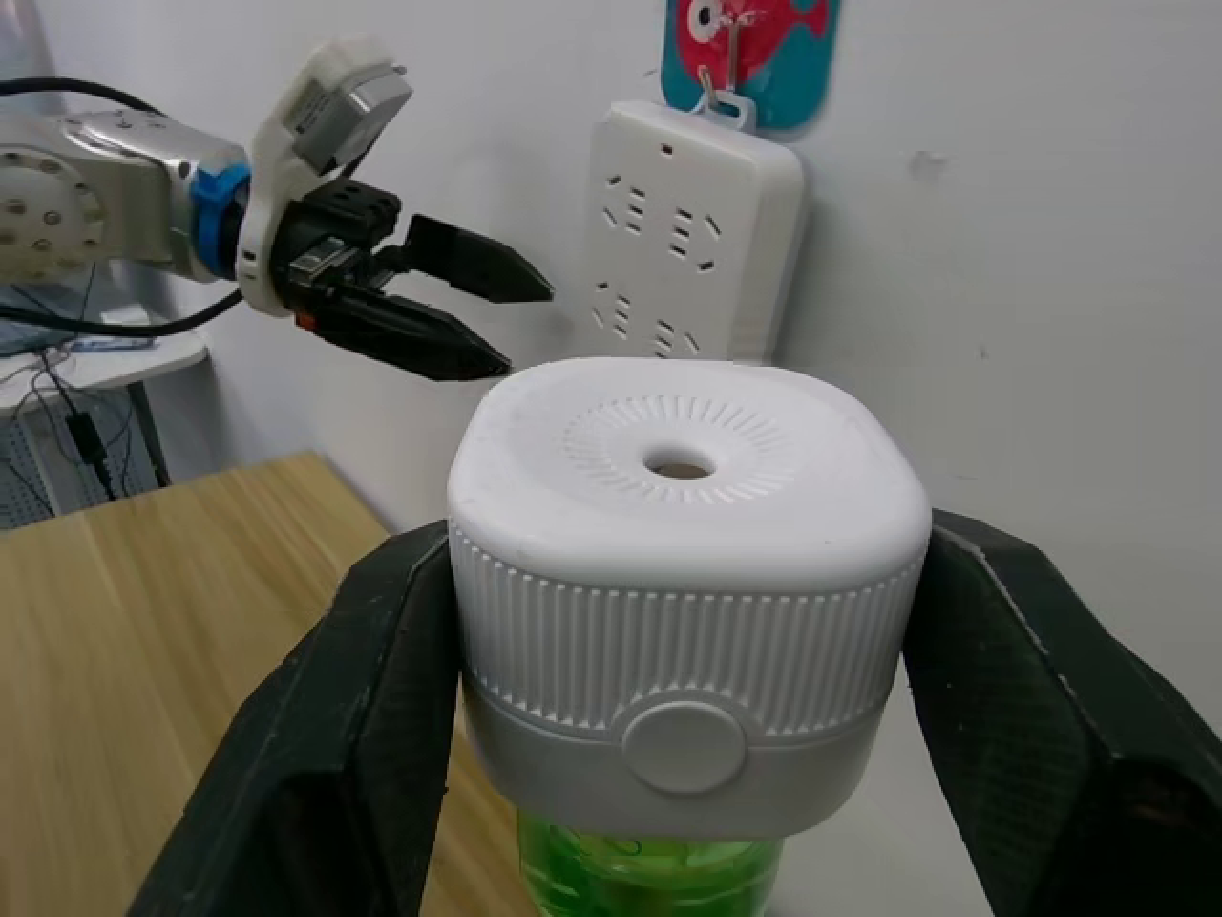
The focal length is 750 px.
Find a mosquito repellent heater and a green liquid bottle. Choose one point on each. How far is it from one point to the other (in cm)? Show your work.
Mosquito repellent heater: pixel (686, 543), depth ~ 7.2 cm
Green liquid bottle: pixel (650, 870), depth ~ 9.0 cm
Offset in the image plane ~ 4.2 cm
Depth offset = 9.0 - 7.2 = 1.8 cm
Distance = sqrt(offset in the image plane**2 + depth offset**2) = sqrt(4.2**2 + 1.8**2) = 4.6 cm
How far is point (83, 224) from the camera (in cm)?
30.3
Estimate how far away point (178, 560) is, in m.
0.558
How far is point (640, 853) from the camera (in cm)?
8.8
